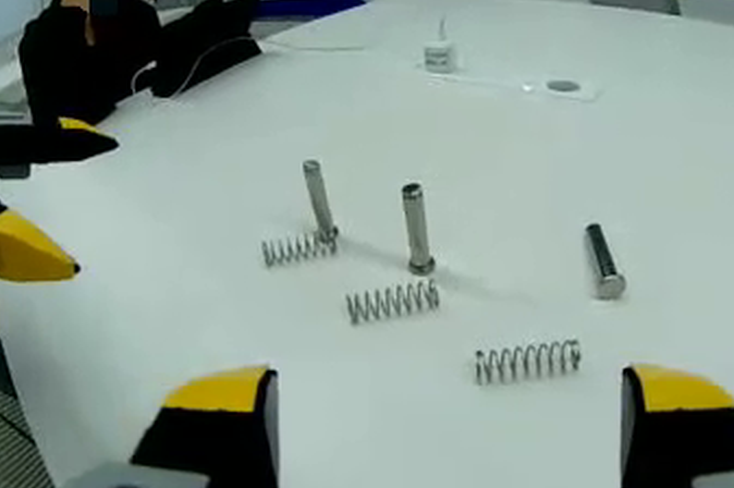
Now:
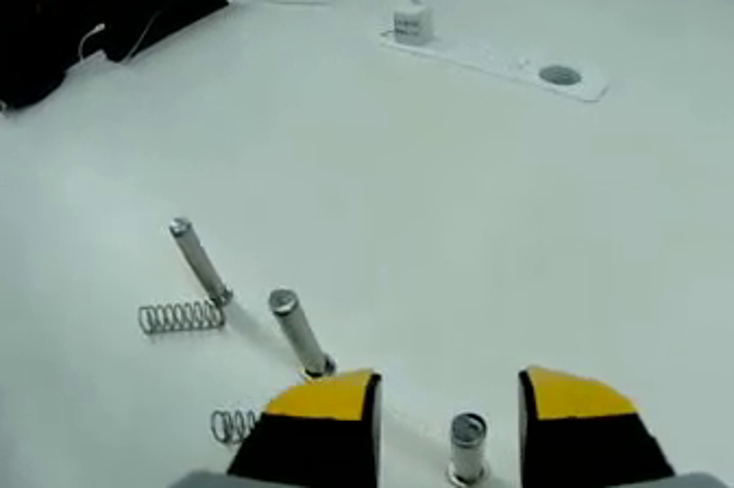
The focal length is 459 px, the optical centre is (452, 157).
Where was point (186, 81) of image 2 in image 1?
[246, 107]
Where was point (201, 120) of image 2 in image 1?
[272, 131]
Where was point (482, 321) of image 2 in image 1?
[538, 227]
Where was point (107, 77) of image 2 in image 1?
[163, 109]
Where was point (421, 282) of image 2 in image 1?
[488, 210]
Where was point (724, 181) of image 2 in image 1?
[699, 142]
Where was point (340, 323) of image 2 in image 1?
[434, 238]
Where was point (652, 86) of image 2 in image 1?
[636, 88]
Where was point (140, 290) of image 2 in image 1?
[252, 240]
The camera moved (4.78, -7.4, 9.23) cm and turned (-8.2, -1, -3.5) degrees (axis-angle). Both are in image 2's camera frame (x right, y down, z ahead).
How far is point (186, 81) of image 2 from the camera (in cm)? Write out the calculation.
In image 1: (246, 107)
Lens distortion: too large to triangulate
Depth by eye ≈ 45.0 cm
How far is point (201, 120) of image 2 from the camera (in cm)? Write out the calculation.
In image 1: (272, 131)
Lens distortion: too large to triangulate
Depth by eye ≈ 38.0 cm
